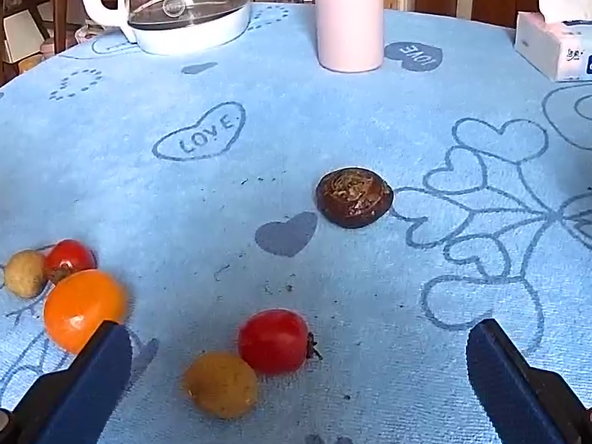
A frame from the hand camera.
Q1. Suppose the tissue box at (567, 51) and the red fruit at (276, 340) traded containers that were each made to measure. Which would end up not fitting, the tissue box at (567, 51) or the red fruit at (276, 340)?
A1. the tissue box

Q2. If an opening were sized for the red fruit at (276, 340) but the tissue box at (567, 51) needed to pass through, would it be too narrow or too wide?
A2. too narrow

